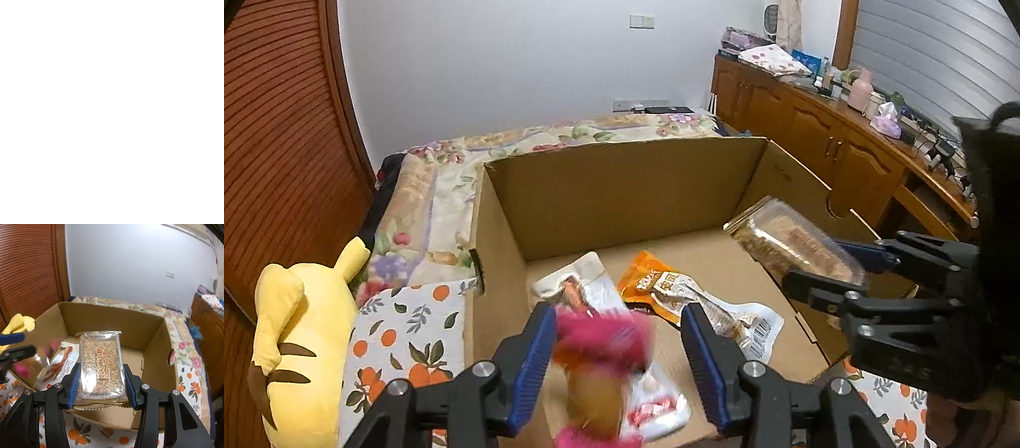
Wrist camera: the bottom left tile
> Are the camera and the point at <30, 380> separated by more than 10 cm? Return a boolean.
true
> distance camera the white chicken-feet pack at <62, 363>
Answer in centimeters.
24.7
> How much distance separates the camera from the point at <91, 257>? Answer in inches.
60.6
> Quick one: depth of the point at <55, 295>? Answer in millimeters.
1012
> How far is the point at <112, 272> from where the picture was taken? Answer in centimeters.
167.9
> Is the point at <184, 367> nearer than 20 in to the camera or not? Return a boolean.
true
